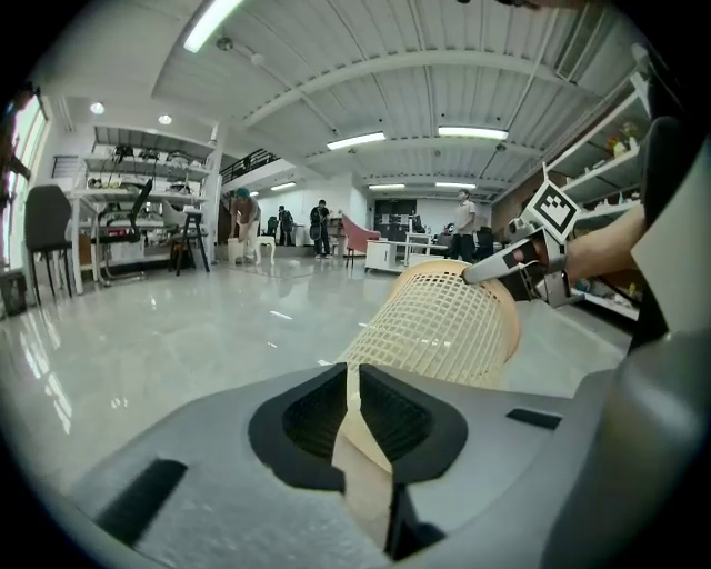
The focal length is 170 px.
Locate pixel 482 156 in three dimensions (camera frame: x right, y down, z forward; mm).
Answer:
(3087, -3043, 2896)

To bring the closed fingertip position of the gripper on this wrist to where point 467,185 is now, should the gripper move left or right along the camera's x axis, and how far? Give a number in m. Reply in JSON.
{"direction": "right", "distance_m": 3.289}

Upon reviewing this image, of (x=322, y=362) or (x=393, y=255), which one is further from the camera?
(x=393, y=255)

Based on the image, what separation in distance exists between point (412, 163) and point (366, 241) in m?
3.338

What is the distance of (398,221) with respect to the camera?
5.151 meters

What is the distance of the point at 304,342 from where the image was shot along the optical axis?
51.4cm

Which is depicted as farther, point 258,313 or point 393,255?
point 393,255

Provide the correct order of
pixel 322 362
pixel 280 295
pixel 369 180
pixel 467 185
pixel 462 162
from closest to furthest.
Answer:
pixel 322 362 → pixel 280 295 → pixel 462 162 → pixel 467 185 → pixel 369 180

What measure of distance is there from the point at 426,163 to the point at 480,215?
9.220 feet

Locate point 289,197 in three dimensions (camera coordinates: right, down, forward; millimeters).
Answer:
(-2300, -2971, 5315)

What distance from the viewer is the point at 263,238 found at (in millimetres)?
2269

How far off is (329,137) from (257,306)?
4.139 m

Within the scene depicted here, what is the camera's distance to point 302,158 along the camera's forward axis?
396.2 centimetres

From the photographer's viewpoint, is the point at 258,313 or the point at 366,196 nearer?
the point at 258,313

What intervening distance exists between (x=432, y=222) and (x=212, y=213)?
5.709 m

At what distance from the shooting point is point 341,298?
1.029 metres

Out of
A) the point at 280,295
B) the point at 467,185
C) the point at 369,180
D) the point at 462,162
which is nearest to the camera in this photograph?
the point at 280,295

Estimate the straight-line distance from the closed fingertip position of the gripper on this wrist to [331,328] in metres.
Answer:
0.541

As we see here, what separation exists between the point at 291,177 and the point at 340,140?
2946 mm

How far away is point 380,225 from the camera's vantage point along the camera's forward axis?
5285 millimetres

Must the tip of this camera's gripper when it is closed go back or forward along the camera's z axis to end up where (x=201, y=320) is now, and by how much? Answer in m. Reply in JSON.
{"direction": "forward", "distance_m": 0.434}

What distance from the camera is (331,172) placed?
481.1cm

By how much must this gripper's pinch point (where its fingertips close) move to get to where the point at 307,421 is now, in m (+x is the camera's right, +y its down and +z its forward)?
(-0.030, 0.012, -0.047)

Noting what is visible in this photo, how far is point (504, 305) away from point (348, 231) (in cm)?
265.3

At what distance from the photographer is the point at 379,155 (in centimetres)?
377.4

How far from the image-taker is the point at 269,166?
449.2 cm

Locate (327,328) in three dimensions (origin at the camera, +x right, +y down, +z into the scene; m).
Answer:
(-0.107, 0.179, 0.625)
